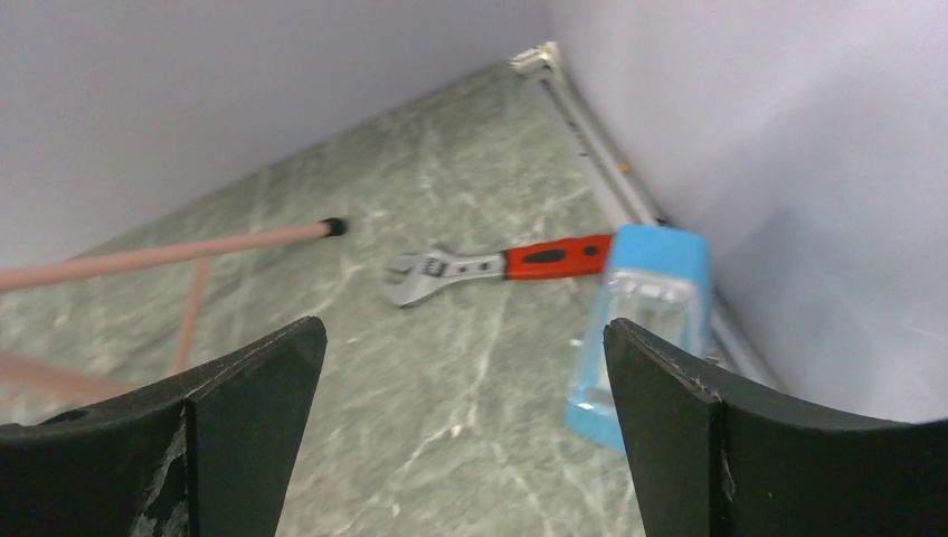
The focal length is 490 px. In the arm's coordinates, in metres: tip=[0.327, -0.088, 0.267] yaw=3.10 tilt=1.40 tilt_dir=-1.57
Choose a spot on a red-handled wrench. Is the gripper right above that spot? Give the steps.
Red-handled wrench: pixel (567, 257)
Spot straight below the gripper: (560, 458)
Error right in the picture: about 0.020 m
Error up in the picture: about 0.163 m
Picture right, in the arm's axes = (cos(yaw), sin(yaw)) = (cos(3.10), sin(3.10)) = (-0.999, 0.042)
Picture up, in the arm's axes = (-sin(yaw), cos(yaw)) = (-0.042, -0.999)
Move = error right * picture right + error up * picture up = 0.020 * (-0.999, 0.042) + 0.163 * (-0.042, -0.999) = (-0.027, -0.162) m
Target = tip + move = (0.327, -0.088) + (-0.027, -0.162) = (0.300, -0.250) m
Length of the move = sqrt((-0.027)^2 + (-0.162)^2) = 0.164 m
Lined up (within 0.02 m)? 0.164 >= 0.02, so no
